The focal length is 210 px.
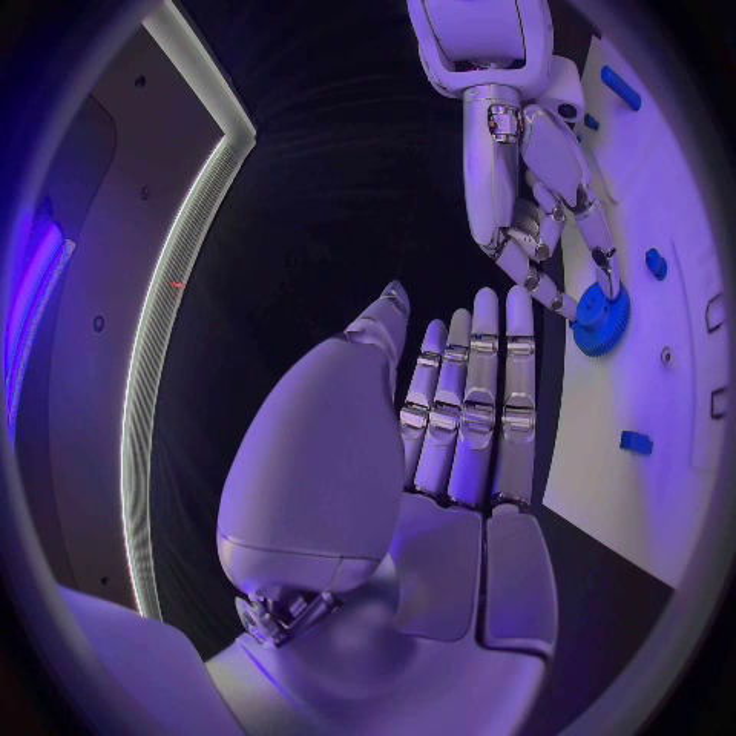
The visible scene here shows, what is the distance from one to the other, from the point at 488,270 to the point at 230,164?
1.57 m

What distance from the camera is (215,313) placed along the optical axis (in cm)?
80.1

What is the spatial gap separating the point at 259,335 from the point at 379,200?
59.1cm

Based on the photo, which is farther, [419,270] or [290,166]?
[290,166]

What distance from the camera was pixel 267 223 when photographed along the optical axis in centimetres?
79.3

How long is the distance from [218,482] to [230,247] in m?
0.89

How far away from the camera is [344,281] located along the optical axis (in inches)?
25.50

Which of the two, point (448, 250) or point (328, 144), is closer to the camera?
point (448, 250)

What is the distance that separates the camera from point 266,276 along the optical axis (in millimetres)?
740

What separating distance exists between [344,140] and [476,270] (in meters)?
0.81

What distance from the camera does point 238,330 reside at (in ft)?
2.43

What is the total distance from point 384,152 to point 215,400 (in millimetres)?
1102

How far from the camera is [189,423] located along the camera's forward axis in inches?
30.30

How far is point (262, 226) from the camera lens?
0.80 metres

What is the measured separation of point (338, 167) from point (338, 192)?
13.9 centimetres

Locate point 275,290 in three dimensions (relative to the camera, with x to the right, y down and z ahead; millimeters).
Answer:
(-360, -234, 716)

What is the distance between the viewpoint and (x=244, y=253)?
0.80 metres

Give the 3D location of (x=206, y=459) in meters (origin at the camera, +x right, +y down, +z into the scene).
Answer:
(-0.727, 0.320, 0.716)

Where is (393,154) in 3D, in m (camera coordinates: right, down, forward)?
(0.091, -0.715, 0.694)

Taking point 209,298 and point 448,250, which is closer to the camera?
point 448,250

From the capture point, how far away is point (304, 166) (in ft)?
2.63
